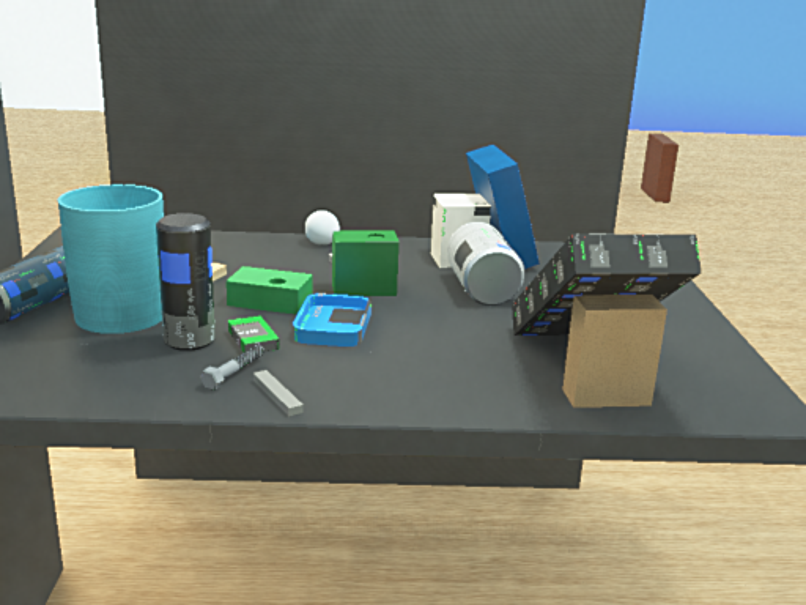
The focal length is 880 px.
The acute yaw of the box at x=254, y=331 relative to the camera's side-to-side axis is 64 degrees.
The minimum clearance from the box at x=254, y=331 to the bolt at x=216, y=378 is 9 mm.
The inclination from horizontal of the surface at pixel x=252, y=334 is 2 degrees.
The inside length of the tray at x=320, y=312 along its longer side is 97 mm.
